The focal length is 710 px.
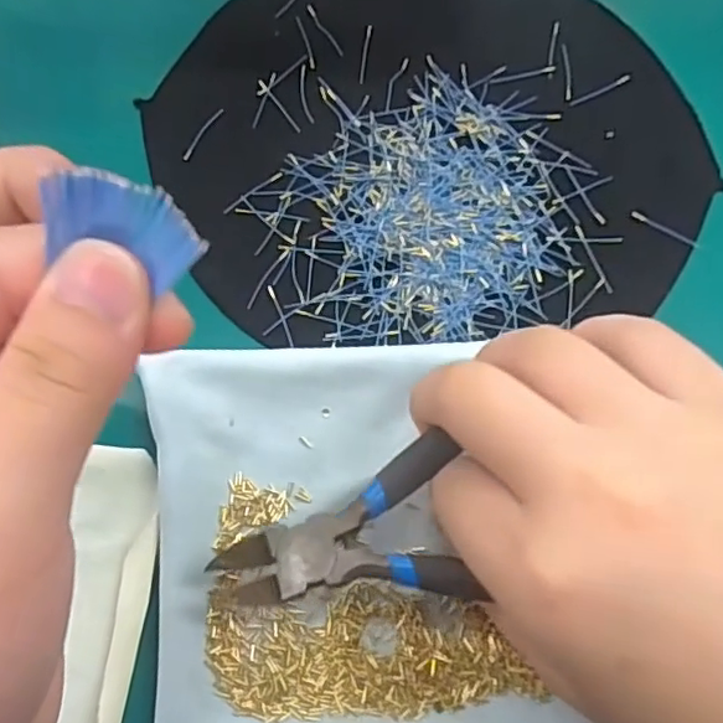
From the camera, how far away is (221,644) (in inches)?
7.72

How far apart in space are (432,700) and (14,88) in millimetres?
296

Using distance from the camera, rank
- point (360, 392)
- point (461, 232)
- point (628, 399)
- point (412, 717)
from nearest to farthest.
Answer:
1. point (628, 399)
2. point (412, 717)
3. point (360, 392)
4. point (461, 232)

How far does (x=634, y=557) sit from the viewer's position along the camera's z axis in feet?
0.50

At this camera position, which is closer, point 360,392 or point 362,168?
point 360,392

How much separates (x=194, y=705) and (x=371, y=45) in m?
0.24

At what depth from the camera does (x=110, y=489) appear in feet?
0.66

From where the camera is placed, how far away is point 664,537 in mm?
153

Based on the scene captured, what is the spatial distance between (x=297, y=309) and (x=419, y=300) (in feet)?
0.14

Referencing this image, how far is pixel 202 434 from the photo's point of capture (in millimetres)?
212

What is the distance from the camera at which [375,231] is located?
0.25 m

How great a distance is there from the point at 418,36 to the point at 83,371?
233 mm

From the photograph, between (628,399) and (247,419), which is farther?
(247,419)

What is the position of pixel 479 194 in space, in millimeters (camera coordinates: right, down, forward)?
(39, -58, 266)

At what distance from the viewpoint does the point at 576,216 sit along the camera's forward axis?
10.74 inches

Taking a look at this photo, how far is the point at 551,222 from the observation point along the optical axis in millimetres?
269

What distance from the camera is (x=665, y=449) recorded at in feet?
0.55

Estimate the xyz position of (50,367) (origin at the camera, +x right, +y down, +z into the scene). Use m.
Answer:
(-0.046, 0.001, 0.097)

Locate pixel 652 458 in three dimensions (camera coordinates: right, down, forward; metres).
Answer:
(0.058, 0.021, 0.165)

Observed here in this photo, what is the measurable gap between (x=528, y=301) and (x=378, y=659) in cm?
12.7

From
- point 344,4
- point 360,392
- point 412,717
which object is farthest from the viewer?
point 344,4
